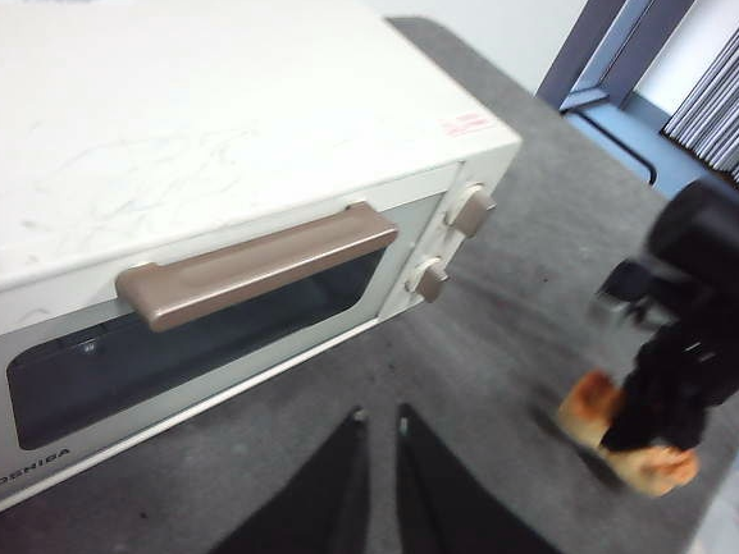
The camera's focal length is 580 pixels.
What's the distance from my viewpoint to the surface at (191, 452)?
~38.6 cm
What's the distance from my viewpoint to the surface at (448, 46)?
~102.4 cm
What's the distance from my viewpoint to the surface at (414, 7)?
~106.5 cm
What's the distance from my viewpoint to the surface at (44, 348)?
~23.5 cm
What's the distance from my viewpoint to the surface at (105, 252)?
~21.8 cm
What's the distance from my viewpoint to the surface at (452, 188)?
~38.1 cm
